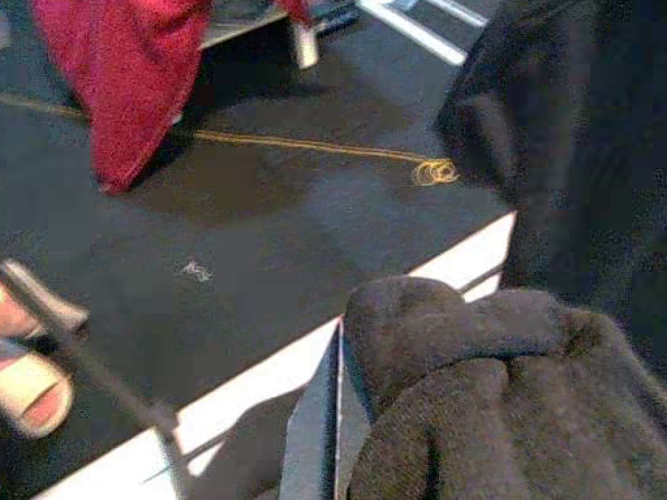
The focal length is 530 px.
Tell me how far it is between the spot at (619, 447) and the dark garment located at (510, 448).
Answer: 0.6 inches
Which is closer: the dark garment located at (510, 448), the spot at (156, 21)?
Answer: the dark garment located at (510, 448)
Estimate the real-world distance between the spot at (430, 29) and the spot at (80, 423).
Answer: 55.7 inches
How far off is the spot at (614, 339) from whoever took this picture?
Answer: 3.0 inches
